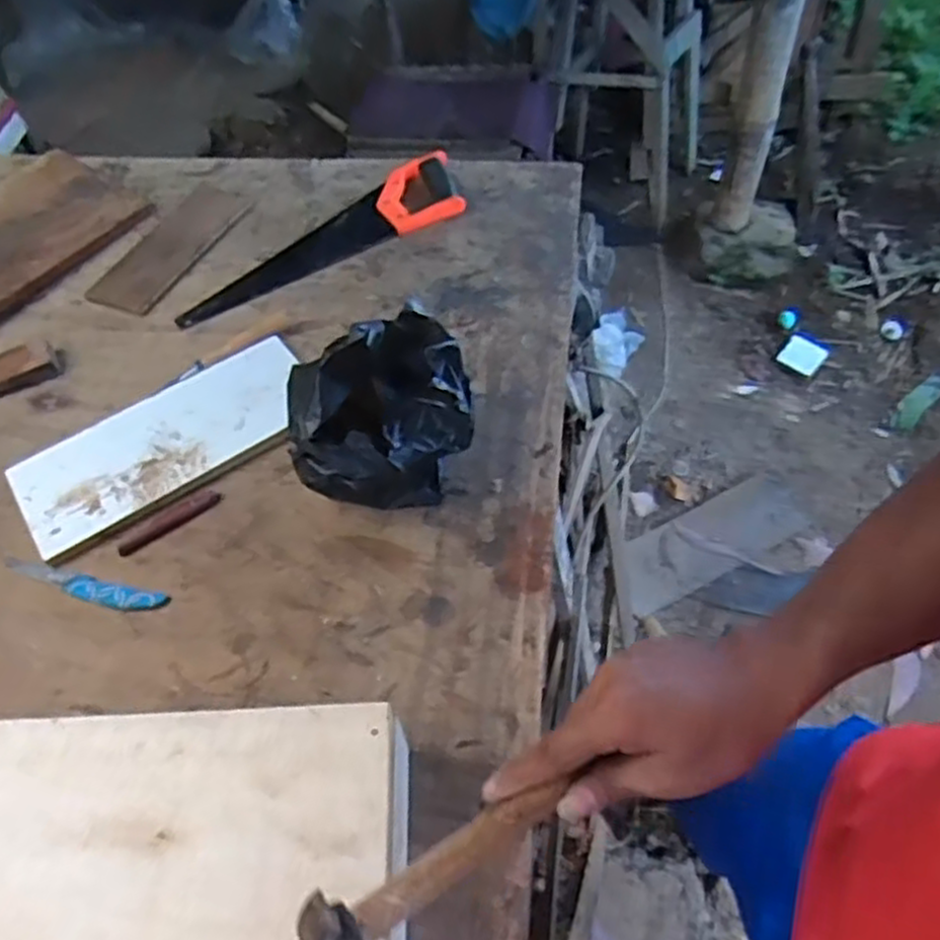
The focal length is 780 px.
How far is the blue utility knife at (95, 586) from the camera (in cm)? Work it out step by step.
Opposite edges: (5, 564), (168, 602)
Physical size parallel to the image plane: about 15.8 cm
Size in the image = sqrt((168 - 5)^2 + (602 - 564)^2) = 167 px
Depth = focal length * physical size / size in the image = 780 * 15.8 / 167 = 73.8 cm
